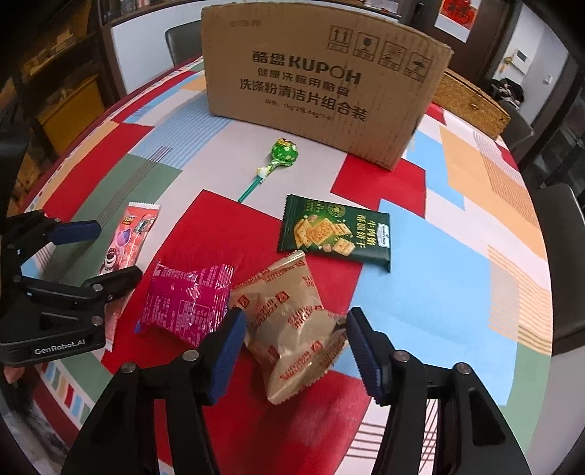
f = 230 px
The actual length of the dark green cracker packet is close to 0.09 meters.
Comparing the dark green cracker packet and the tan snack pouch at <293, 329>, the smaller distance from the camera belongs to the tan snack pouch.
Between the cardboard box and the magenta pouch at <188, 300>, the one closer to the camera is the magenta pouch.
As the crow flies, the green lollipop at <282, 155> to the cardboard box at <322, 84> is 0.08 meters.
